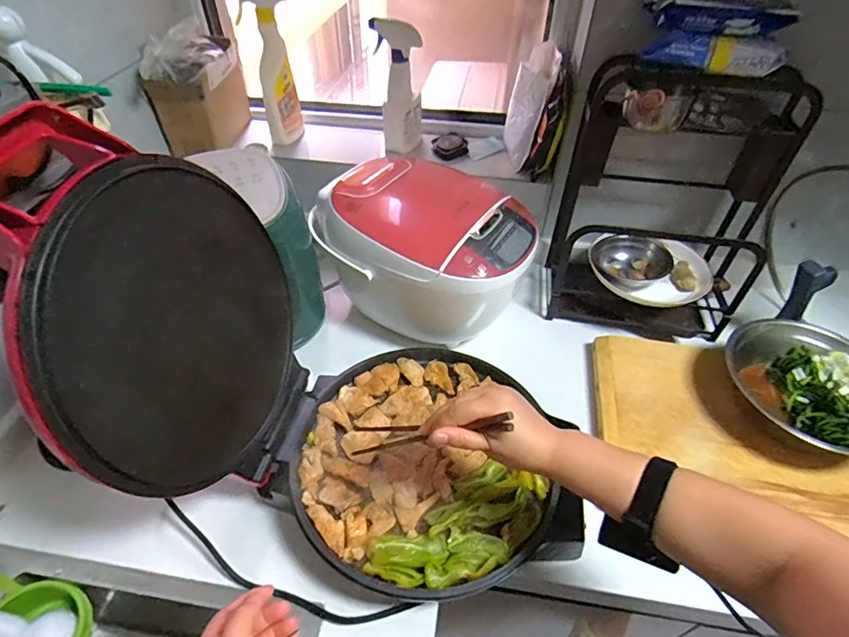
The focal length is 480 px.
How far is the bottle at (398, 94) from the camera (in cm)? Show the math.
Endpoints: (393, 19), (411, 153)
Actual size ≈ 24.9 cm
Apparent size = √((411 − 393)² + (153 − 19)²) = 135 px
Distance from the camera = focal length × actual size / apparent size = 480 × 24.9 / 135 = 88.5 cm
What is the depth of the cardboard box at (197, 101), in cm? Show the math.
Endpoints: (209, 38), (249, 125)
Actual size ≈ 18.5 cm
Apparent size = √((249 − 209)² + (125 − 38)²) = 96 px
Distance from the camera = focal length × actual size / apparent size = 480 × 18.5 / 96 = 92.5 cm
